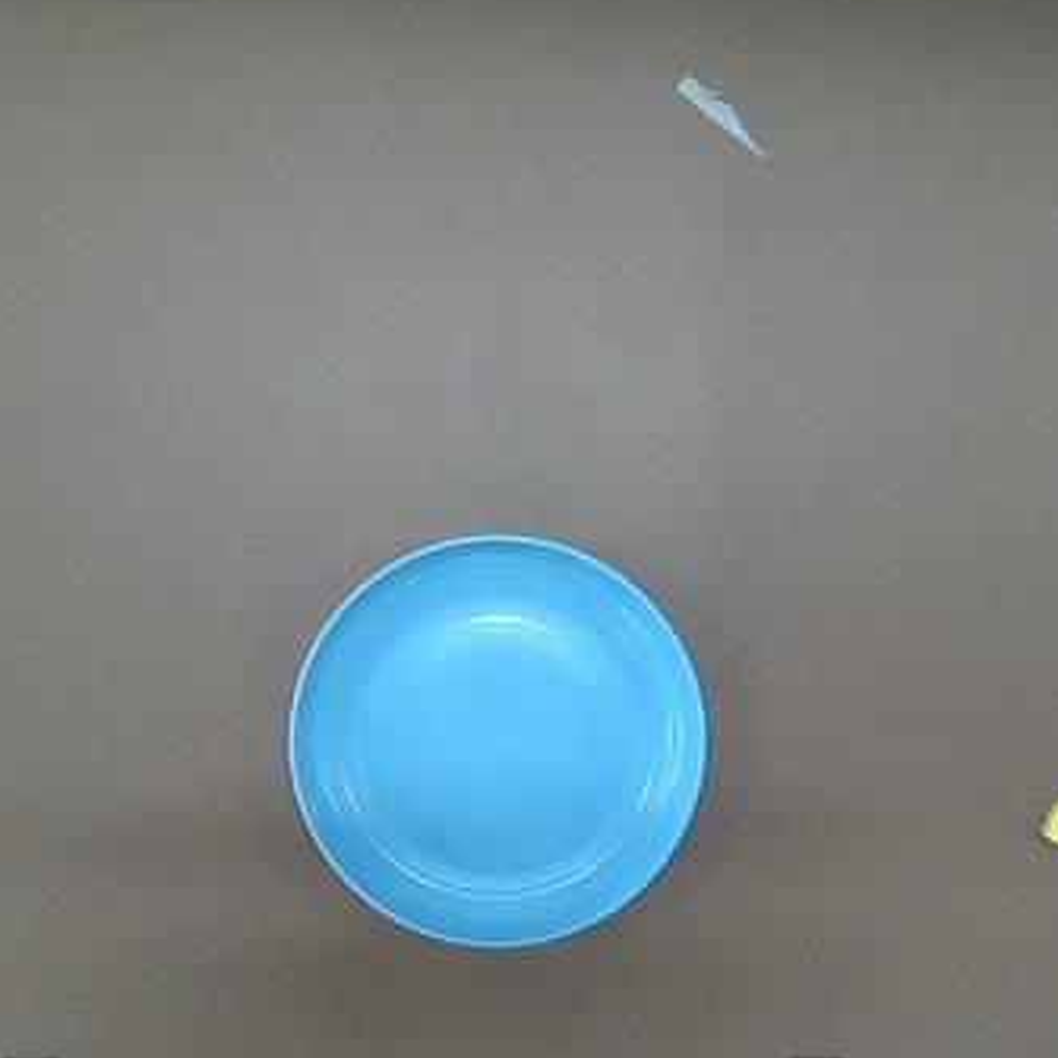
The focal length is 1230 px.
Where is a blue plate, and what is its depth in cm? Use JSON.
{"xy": [500, 718], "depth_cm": 59.7}
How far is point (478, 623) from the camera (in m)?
0.59
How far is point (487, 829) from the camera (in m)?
0.60
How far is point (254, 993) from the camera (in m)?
0.61
